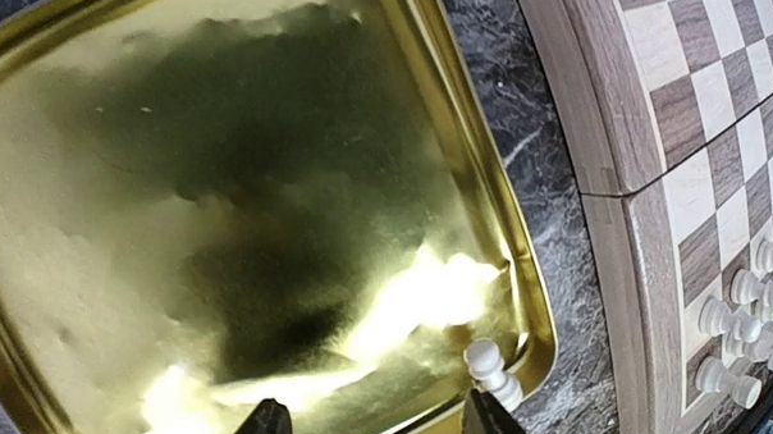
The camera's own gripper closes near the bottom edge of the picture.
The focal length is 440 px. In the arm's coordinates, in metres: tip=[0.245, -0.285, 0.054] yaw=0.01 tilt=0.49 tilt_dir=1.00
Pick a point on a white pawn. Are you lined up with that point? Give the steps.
White pawn: at (483, 355)
Spot straight below the gripper: (342, 356)
Offset right in the image: about 0.043 m
Offset up in the image: about -0.001 m
Image right, in the arm's axes = (cos(yaw), sin(yaw)) = (cos(0.01), sin(0.01)) = (1.000, 0.010)
Image up, in the arm's axes = (-sin(yaw), cos(yaw)) = (-0.010, 1.000)
Move = offset right * image right + offset up * image up = 0.043 * (1.000, 0.010) + (-0.001) * (-0.010, 1.000) = (0.043, -0.001) m
New position = tip + move = (0.245, -0.285) + (0.043, -0.001) = (0.288, -0.286) m
Distance to move = sqrt(0.043^2 + (-0.001)^2) = 0.043 m
Lined up (within 0.02 m)? 0.043 >= 0.02, so no
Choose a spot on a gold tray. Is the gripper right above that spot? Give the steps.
Gold tray: at (241, 193)
Spot straight below the gripper: (342, 356)
Offset right in the image: about -0.027 m
Offset up in the image: about 0.051 m
Image right, in the arm's axes = (cos(yaw), sin(yaw)) = (cos(0.01), sin(0.01)) = (1.000, 0.010)
Image up, in the arm's axes = (-sin(yaw), cos(yaw)) = (-0.010, 1.000)
Move = offset right * image right + offset up * image up = -0.027 * (1.000, 0.010) + 0.051 * (-0.010, 1.000) = (-0.028, 0.051) m
New position = tip + move = (0.245, -0.285) + (-0.028, 0.051) = (0.217, -0.234) m
Distance to move = sqrt((-0.028)^2 + 0.051^2) = 0.058 m
Lined up (within 0.02 m)? 0.058 >= 0.02, so no
